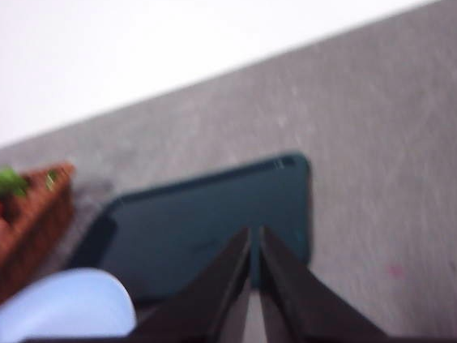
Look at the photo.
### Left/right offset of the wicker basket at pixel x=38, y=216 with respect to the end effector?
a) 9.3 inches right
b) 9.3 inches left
b

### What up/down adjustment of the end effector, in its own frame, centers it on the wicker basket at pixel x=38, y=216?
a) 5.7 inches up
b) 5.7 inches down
b

